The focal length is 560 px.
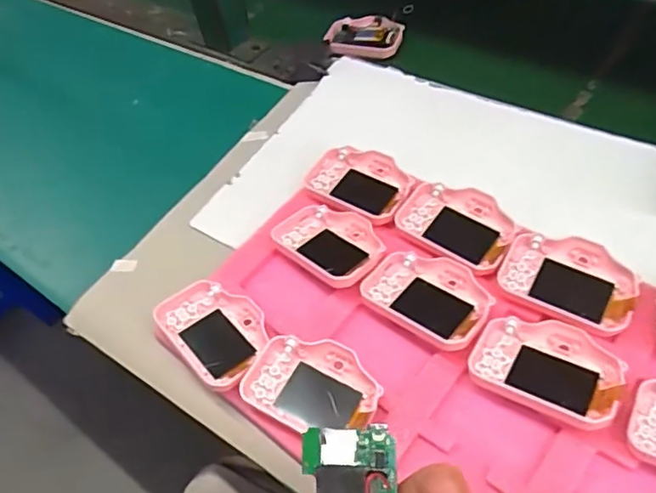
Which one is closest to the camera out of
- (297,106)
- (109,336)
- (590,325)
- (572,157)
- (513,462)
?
(513,462)

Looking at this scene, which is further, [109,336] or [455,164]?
[455,164]

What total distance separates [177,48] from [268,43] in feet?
0.393

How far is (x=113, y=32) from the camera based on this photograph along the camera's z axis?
72.2 centimetres

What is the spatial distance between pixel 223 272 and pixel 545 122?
1.026 feet

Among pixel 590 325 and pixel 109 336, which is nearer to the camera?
pixel 590 325

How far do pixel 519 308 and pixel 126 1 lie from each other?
2.116 feet

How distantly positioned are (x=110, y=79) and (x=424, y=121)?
0.407 m

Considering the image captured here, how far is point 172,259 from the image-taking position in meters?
0.474

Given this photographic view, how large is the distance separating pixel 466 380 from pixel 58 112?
0.621 metres

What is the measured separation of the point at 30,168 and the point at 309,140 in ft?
1.466

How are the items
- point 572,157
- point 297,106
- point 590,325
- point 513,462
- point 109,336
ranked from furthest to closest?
point 297,106 → point 572,157 → point 109,336 → point 590,325 → point 513,462

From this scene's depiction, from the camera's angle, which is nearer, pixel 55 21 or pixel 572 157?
pixel 572 157

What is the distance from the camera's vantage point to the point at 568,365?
35.1cm

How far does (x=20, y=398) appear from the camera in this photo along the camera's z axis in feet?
4.471

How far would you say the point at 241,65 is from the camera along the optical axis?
0.629 metres

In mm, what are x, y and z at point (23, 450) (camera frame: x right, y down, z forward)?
(-731, 488, 1344)

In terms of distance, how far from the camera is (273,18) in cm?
70.4

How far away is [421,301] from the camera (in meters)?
0.391

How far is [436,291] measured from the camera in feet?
1.315

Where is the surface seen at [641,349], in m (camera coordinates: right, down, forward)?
(0.197, 0.065, 0.352)

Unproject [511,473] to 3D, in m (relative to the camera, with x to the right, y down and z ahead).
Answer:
(0.105, 0.130, 0.321)

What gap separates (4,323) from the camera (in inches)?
53.70
